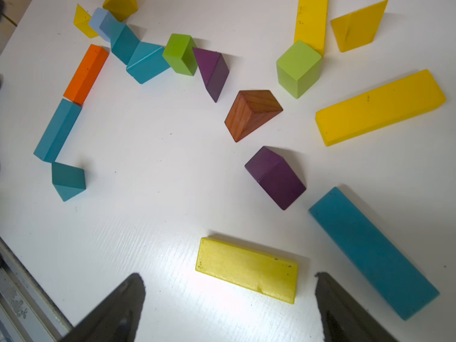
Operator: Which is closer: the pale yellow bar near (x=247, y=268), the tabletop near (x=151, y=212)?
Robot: pale yellow bar
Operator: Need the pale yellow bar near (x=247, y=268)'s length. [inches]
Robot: 3.5
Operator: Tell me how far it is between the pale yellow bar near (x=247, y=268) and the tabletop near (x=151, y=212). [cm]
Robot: 12.4
